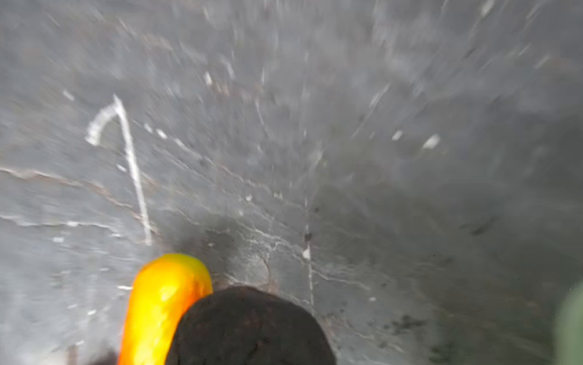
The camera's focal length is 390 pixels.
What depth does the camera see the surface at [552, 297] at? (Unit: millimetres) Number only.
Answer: 190
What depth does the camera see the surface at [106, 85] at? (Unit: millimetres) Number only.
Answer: 186
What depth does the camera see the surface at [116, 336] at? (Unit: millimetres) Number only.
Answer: 172
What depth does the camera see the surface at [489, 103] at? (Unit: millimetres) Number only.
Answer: 199
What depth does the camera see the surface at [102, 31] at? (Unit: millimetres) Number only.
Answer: 189
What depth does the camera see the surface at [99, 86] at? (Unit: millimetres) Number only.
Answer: 185
